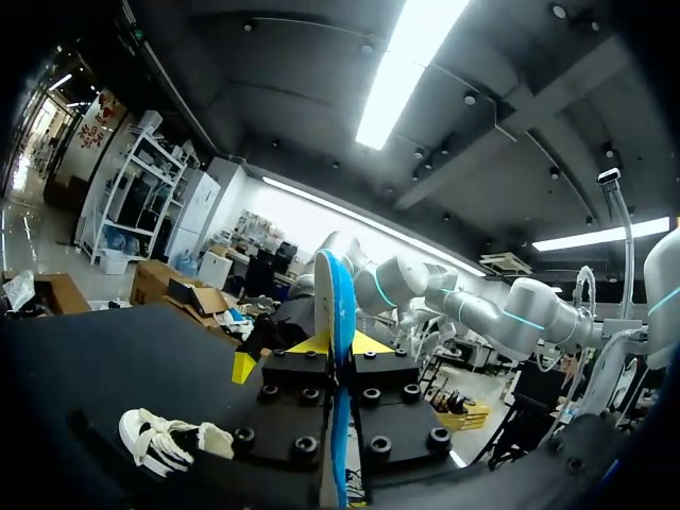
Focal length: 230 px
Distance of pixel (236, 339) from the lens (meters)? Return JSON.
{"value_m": 1.18}
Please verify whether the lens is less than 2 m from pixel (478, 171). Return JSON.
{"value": false}
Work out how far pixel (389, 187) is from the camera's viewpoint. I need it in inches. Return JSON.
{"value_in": 184}
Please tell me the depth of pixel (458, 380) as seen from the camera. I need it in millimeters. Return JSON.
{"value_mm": 3465}
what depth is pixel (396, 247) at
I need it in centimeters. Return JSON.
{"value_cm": 511}
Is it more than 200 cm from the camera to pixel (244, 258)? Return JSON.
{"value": true}
